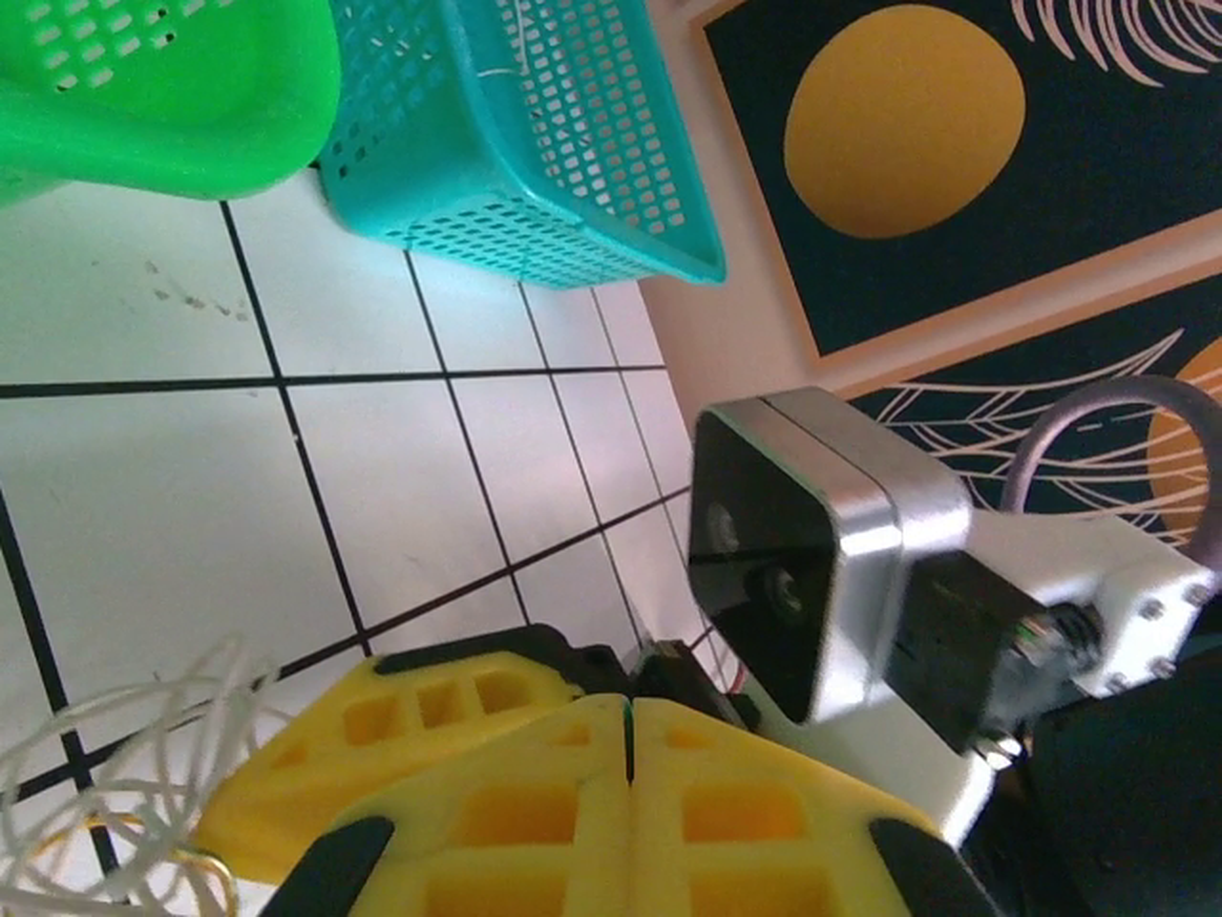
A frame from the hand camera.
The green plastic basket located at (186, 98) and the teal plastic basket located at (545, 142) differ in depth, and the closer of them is the green plastic basket.
